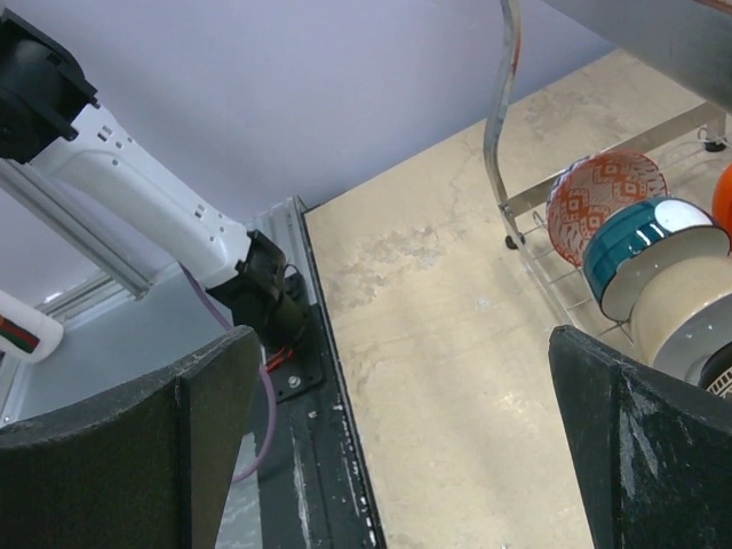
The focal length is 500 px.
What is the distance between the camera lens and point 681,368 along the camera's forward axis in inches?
13.16

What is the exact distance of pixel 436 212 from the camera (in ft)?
2.280

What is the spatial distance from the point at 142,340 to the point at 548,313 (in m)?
0.604

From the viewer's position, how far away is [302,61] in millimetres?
727

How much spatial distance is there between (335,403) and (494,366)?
0.595ft

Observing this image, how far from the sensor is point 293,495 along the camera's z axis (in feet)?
1.650

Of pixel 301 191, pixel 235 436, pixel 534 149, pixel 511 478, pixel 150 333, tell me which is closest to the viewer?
pixel 235 436

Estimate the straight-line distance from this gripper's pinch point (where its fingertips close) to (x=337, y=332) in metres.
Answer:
0.488

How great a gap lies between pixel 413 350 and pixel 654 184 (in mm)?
299

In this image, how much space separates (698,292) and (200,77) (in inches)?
26.34

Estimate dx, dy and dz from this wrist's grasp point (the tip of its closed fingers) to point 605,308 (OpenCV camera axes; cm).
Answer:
(18.5, 1.0, 24.1)

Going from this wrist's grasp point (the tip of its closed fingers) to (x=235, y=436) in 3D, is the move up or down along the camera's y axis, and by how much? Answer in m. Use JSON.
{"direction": "down", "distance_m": 0.024}

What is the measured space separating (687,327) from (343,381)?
0.375m

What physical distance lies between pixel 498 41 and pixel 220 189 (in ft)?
1.635

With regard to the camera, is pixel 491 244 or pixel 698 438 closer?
pixel 698 438

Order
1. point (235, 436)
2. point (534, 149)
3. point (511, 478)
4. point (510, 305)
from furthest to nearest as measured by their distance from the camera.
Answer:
point (534, 149), point (510, 305), point (511, 478), point (235, 436)

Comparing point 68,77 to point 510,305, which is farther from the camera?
point 510,305

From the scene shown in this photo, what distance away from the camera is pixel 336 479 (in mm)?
497

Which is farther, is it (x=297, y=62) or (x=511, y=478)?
(x=297, y=62)

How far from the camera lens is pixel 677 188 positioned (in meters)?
0.538

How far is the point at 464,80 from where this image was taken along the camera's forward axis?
787 millimetres

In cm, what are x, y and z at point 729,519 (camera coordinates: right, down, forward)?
(5.0, 3.4, 6.3)

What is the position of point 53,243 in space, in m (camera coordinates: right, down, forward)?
(-0.548, -0.055, 0.921)

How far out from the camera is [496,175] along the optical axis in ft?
1.688

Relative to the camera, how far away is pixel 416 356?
0.553 m

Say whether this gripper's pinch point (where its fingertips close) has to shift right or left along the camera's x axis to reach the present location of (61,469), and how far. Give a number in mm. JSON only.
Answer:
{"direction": "left", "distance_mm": 52}

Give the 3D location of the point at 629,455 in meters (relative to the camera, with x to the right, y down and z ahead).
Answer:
(0.052, 0.036, 0.093)
